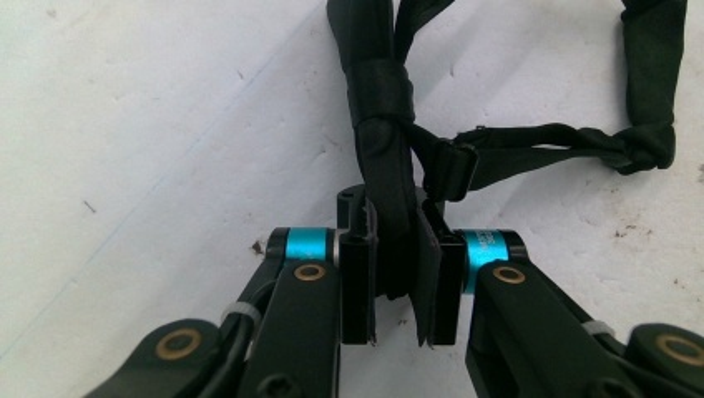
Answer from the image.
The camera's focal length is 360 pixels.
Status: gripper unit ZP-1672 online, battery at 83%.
Input: Based on this photo, what's the distance between the point at column 281, row 208 and the point at column 60, row 272 (m)? Number only.
Output: 0.074
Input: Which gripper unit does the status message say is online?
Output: The status message says gripper unit ZP-1672 is online.
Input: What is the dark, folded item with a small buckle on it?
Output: It looks like a black fabric strap with an adjustable buckle.
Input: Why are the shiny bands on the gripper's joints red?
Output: They're actually blue, not red.
Input: What's the 3D distance the strap at column 386, row 150 to the point at column 625, row 309 (m)? Number only.
Output: 0.094
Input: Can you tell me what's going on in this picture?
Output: A black robotic gripper with shiny blue accents is closing around a looped piece of black fabric over a white, speckled surface.
